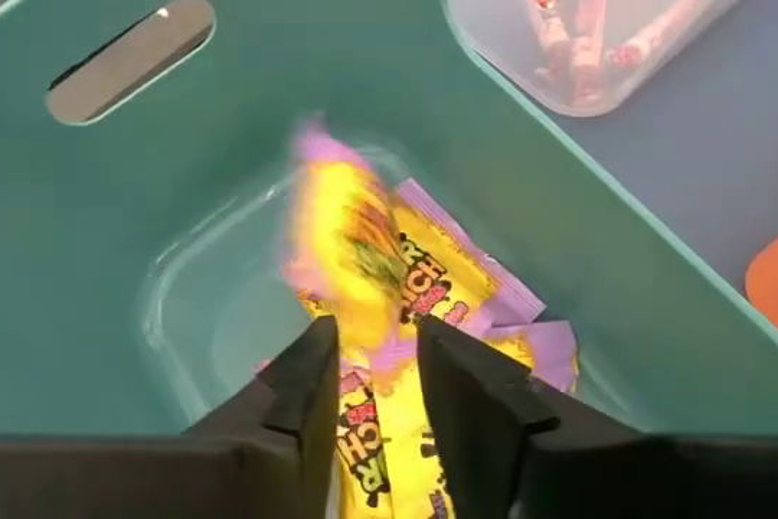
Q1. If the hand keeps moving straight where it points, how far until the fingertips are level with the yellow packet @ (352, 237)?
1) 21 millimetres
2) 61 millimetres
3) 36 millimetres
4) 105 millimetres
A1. 2

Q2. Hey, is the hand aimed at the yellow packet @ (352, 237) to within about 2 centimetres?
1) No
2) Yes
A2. 2

